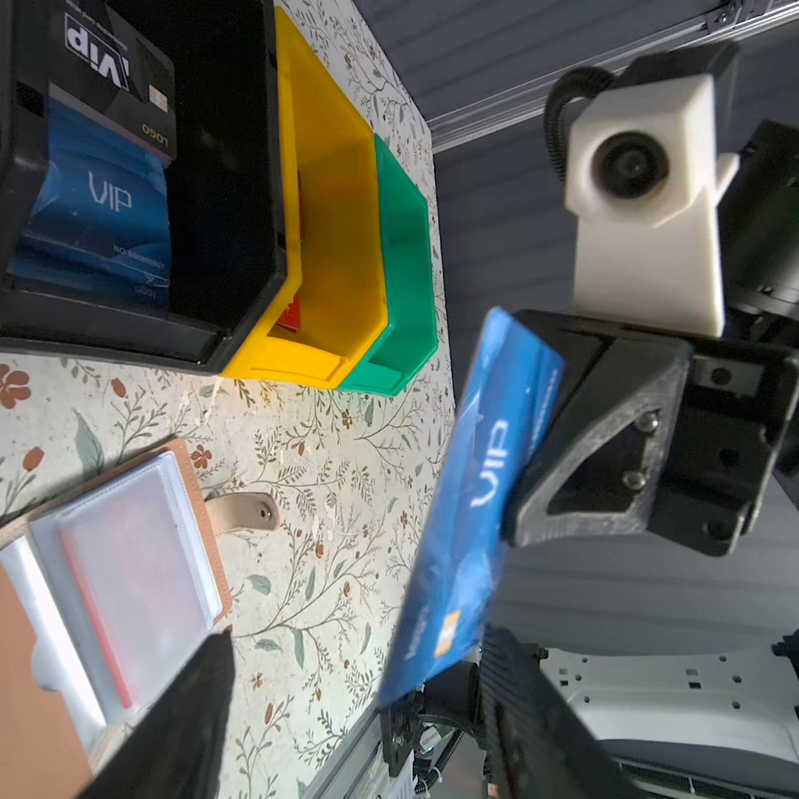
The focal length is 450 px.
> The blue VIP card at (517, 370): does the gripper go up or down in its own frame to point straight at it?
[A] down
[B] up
B
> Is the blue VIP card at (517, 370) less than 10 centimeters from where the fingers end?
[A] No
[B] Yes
B
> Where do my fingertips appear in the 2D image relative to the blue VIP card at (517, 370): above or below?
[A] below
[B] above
A
